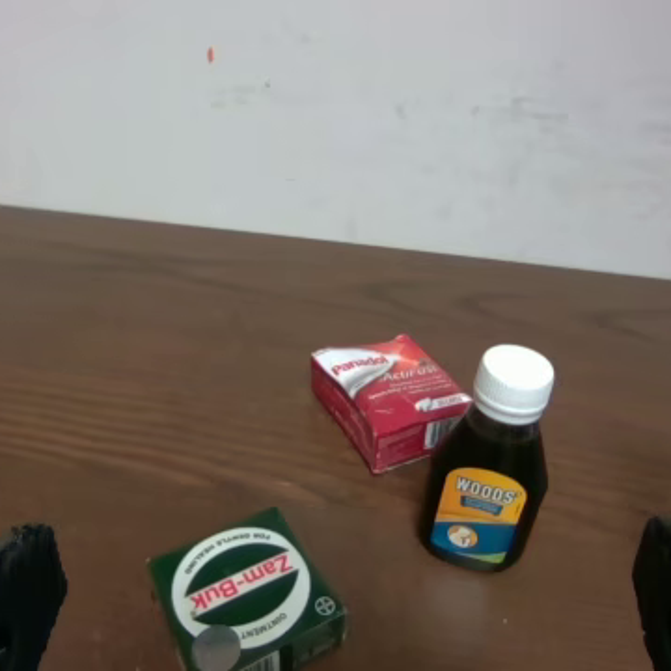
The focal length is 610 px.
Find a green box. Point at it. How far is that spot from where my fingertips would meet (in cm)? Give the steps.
Where the fingertips would meet: at (328, 551), depth ≈ 9.5 cm
Green box: at (248, 602), depth ≈ 24.0 cm
Ahead = object depth − fingertip depth = 24.0 − 9.5 = 14.5 cm
Right of the fingertips ≈ -3.3 cm
Down from the fingertips ≈ 7.2 cm
Total distance = √(ahead² + right² + down²) = √(14.5² + (-3.3)² + 7.2²) = 16.5 cm
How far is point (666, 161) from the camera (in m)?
0.535
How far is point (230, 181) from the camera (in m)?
0.599
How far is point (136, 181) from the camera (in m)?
0.612
